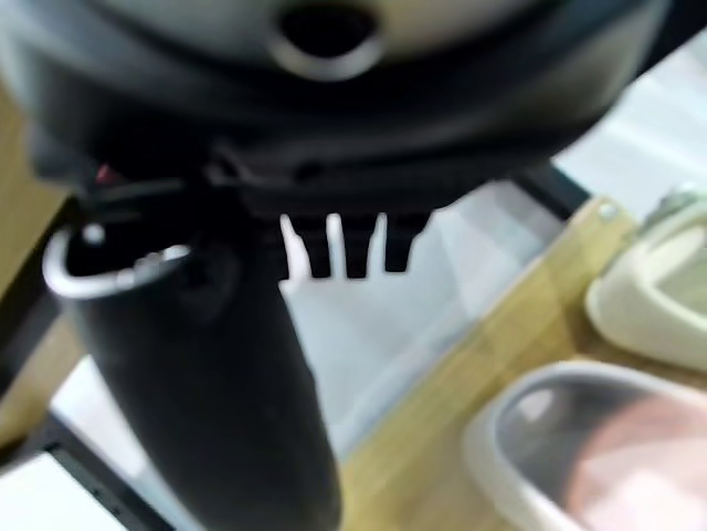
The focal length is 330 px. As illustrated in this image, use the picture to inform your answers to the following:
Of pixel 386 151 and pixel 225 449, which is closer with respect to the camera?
pixel 386 151

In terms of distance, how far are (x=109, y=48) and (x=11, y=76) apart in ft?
0.067

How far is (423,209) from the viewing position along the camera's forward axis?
7.4cm

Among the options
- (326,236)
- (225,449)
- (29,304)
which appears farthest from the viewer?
(29,304)

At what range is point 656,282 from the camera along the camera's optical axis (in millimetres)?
205

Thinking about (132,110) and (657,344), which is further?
(657,344)

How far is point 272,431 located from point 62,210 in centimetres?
15.6

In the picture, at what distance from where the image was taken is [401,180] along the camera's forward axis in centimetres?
6.1

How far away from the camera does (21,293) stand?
171 mm

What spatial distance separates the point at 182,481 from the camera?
76 mm

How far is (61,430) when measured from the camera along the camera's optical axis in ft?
0.951

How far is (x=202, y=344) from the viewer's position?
0.207ft

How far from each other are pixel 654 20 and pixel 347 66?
7.5 centimetres

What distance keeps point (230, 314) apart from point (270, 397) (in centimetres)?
2.4

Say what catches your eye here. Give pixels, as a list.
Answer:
- cream slipper (652, 288)

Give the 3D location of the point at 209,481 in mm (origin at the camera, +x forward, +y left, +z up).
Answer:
(77, 33, -48)

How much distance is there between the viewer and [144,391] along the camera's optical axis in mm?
63

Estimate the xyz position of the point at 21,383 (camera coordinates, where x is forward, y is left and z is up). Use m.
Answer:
(0.215, 0.216, -0.070)
